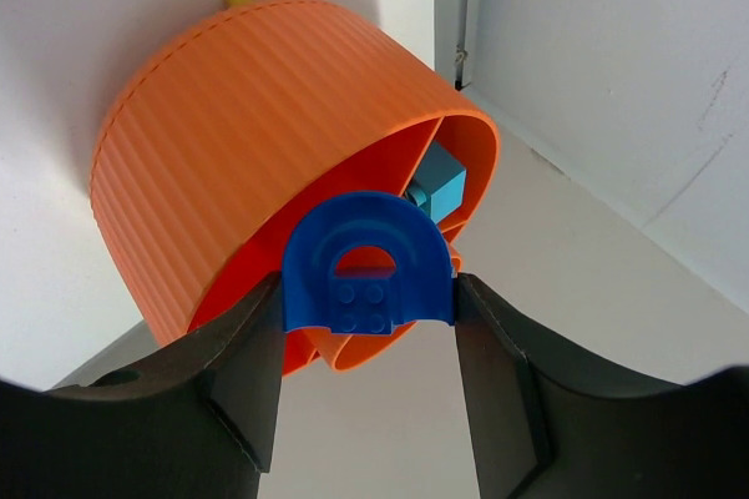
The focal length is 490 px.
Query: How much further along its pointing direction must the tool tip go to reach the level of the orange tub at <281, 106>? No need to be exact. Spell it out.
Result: Three centimetres.
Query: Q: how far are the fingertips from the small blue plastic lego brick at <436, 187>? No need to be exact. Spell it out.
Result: Six centimetres.
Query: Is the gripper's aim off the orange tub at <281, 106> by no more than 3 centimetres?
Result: No.
